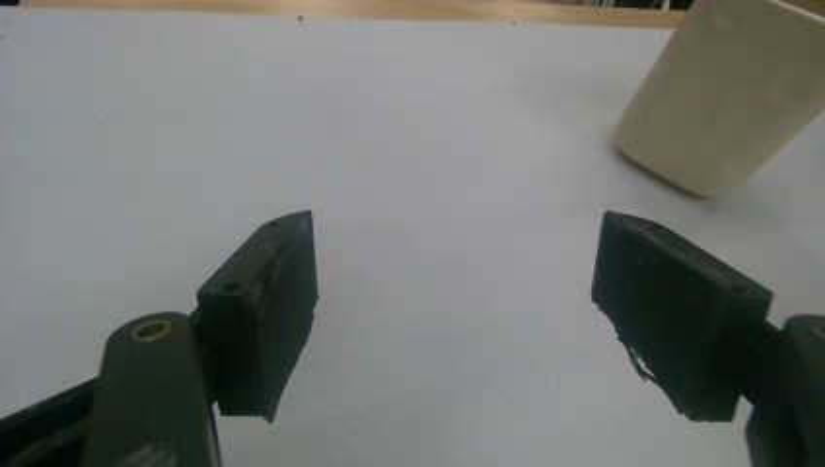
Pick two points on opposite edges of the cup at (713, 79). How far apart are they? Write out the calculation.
True size ≈ 8.1 cm
Edges: (663, 48), (797, 132)
Apparent size = √((797 − 663)² + (132 − 48)²) = 158 px
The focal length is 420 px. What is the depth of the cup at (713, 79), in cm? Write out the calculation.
Depth = focal length × true size ÷ apparent size = 420 × 8.1 ÷ 158 = 21.5 cm
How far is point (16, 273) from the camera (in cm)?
16.1
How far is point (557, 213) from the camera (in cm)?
23.9
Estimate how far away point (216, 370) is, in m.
0.069
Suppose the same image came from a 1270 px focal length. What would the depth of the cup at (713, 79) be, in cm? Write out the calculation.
Depth = focal length × true size ÷ apparent size = 1270 × 8.1 ÷ 158 = 65.1 cm
